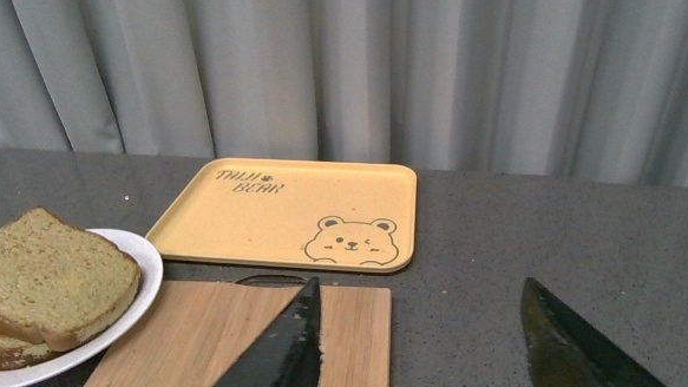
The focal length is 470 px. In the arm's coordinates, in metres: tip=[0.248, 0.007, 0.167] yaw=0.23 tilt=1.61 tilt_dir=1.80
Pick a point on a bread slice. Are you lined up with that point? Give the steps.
Bread slice: pixel (67, 283)
Where the gripper would land if it went straight down: below the image
Offset right in the image ≈ -0.281 m
Offset up in the image ≈ 0.239 m
Image right, in the arm's axes = (cos(yaw), sin(yaw)) = (cos(0.23), sin(0.23)) = (0.974, 0.228)
Image up, in the arm's axes = (-sin(yaw), cos(yaw)) = (-0.228, 0.974)
Move = offset right × image right + offset up × image up = -0.281 × (0.974, 0.228) + 0.239 × (-0.228, 0.974) = (-0.328, 0.169) m
Goal = tip + move = (0.248, 0.007) + (-0.328, 0.169) = (-0.080, 0.176) m
Length of the move = √((-0.328)² + 0.169²) = 0.369 m
Lined up (within 0.02 m)? 0.369 ≥ 0.02, so no
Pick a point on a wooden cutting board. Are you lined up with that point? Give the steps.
Wooden cutting board: pixel (198, 326)
Where the gripper would land if it went straight down: below the image
Offset right in the image ≈ -0.173 m
Offset up in the image ≈ 0.235 m
Image right, in the arm's axes = (cos(yaw), sin(yaw)) = (cos(0.23), sin(0.23)) = (0.974, 0.228)
Image up, in the arm's axes = (-sin(yaw), cos(yaw)) = (-0.228, 0.974)
Move = offset right × image right + offset up × image up = -0.173 × (0.974, 0.228) + 0.235 × (-0.228, 0.974) = (-0.222, 0.189) m
Goal = tip + move = (0.248, 0.007) + (-0.222, 0.189) = (0.026, 0.196) m
Length of the move = √((-0.222)² + 0.189²) = 0.292 m
Lined up (within 0.02 m)? 0.292 ≥ 0.02, so no
